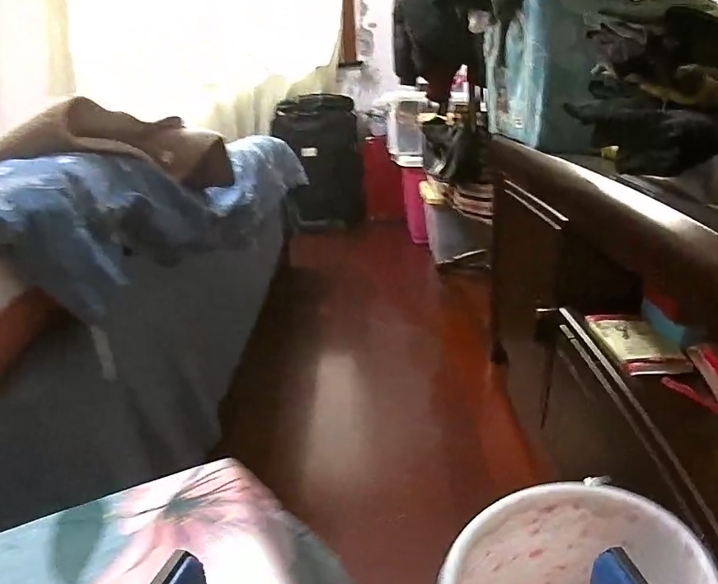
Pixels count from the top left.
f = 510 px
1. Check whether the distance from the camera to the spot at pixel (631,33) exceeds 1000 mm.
Nope
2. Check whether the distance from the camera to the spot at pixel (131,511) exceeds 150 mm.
Yep
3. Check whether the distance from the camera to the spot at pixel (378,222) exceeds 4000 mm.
Nope
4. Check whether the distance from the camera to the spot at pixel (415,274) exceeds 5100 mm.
Nope
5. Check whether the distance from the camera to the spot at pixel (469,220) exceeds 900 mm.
Yep
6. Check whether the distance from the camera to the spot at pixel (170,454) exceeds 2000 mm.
Nope
